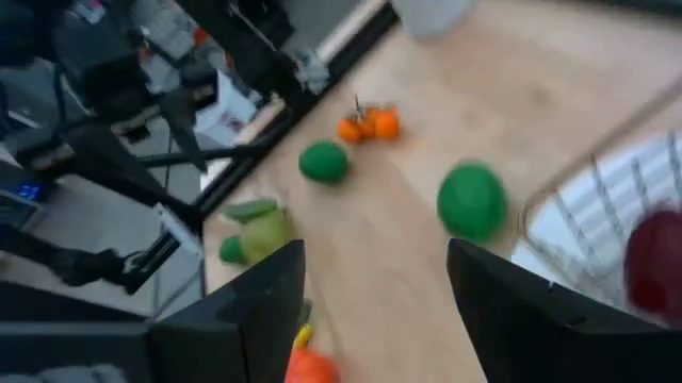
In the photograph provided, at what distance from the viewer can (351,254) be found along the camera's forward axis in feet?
1.527

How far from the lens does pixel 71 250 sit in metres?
0.777

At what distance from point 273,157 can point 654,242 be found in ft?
2.043

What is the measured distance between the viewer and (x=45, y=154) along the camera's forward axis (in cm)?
27.6

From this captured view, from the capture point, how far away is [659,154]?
0.965 feet

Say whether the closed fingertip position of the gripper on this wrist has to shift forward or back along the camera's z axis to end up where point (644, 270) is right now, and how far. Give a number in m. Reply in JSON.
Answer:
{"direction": "forward", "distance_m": 0.117}

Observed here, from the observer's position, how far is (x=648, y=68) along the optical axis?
0.335 meters

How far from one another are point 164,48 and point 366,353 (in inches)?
100.44

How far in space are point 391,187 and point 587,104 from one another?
9.41 inches

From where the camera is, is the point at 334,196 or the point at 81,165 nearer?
the point at 81,165

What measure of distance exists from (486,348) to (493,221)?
0.847ft

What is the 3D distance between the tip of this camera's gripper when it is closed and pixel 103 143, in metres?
0.279

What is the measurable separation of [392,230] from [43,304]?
2492 mm

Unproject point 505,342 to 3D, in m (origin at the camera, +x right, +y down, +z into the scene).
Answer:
(0.036, 0.033, 0.075)

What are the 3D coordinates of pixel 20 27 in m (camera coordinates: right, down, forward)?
(-0.255, -0.132, 0.272)

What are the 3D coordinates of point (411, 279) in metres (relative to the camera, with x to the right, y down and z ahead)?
(0.079, 0.097, 0.392)

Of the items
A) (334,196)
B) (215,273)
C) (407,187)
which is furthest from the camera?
(215,273)

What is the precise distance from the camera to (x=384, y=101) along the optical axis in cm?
57.9

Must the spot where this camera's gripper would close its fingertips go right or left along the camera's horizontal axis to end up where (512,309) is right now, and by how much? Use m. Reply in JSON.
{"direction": "right", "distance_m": 0.025}

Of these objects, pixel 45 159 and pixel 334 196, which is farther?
pixel 334 196

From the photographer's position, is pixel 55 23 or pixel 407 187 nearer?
pixel 55 23

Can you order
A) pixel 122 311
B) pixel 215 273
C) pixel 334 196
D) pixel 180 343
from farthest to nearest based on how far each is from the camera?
pixel 122 311 > pixel 215 273 > pixel 334 196 > pixel 180 343

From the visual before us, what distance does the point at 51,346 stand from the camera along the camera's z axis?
0.035m

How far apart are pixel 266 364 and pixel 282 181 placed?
602 mm

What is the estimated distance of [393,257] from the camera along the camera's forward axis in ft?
1.379

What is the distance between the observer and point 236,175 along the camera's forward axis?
0.758 meters

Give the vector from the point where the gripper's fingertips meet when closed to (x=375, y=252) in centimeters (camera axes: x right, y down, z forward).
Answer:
(3.2, 5.7, 33.2)
